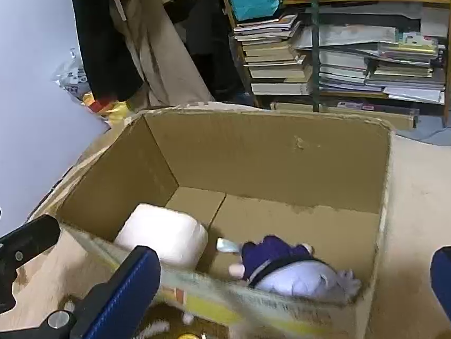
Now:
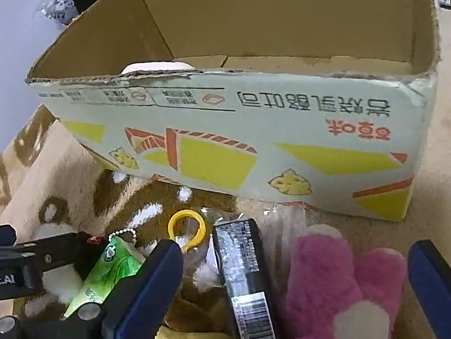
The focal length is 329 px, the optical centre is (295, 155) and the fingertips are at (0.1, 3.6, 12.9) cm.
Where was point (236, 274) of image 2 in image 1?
out of view
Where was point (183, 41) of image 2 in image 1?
[188, 174]
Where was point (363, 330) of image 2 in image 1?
out of view
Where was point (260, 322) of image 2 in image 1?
out of view
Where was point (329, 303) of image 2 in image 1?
out of view
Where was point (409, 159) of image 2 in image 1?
[351, 335]
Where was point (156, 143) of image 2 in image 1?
[166, 289]
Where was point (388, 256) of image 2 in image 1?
out of view
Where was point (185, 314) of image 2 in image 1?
out of view
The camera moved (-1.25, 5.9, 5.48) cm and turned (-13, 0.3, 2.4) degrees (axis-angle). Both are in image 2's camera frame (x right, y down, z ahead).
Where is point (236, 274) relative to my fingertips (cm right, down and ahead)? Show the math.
Match in image 1: out of view, so can't triangulate
Depth ~ 13.0 cm
Right of the camera ~ -2.5 cm
Down from the camera ~ 5.0 cm
From the fingertips = (right, down, depth) - fingertips = (-2.5, 5.0, 13.0) - (0.1, 3.6, 12.9) = (-2.6, 1.4, 0.1) cm
Would closing now pinch that exact spot? maybe
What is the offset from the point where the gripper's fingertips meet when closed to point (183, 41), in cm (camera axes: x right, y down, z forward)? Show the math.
Match in image 1: (188, 174)
Lens distortion: too large to triangulate
Depth ~ 29.3 cm
Right of the camera ~ -10.9 cm
Down from the camera ~ -11.0 cm
From the fingertips = (right, down, depth) - fingertips = (-10.9, -11.0, 29.3) - (0.1, 3.6, 12.9) = (-11.0, -14.6, 16.4) cm
Would closing now pinch that exact spot? no
